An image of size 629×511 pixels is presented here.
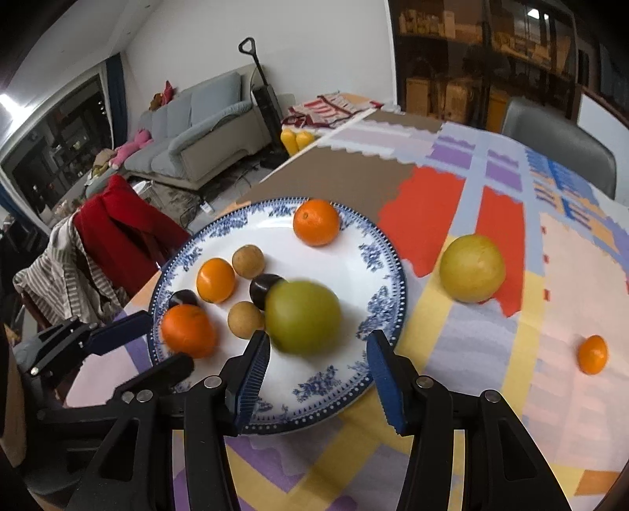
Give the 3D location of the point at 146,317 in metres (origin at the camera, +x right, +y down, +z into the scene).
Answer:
(-0.122, 0.032, 0.139)

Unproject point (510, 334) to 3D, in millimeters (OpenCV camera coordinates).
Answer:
(144, 47, 135)

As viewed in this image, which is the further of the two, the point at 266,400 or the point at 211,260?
the point at 211,260

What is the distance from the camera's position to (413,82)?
2.719ft

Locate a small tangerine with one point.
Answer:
(593, 354)

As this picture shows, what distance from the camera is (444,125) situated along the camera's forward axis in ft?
1.248

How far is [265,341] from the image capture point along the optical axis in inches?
4.32

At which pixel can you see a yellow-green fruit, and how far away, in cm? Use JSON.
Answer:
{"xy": [472, 268], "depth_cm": 13.4}

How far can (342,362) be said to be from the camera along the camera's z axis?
140 mm

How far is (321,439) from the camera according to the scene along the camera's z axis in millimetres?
121

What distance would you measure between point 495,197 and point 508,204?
20 millimetres

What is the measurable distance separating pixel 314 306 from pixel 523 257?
20.6cm

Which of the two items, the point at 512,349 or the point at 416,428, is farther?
the point at 512,349

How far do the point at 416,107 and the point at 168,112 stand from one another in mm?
2789

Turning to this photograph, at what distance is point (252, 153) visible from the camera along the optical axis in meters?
1.827

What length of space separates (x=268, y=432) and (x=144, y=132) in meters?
4.000

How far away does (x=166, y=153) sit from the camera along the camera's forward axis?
1.560 meters

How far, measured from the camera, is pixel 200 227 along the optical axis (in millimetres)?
1498

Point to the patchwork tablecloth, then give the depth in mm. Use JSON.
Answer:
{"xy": [491, 354], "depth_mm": 131}
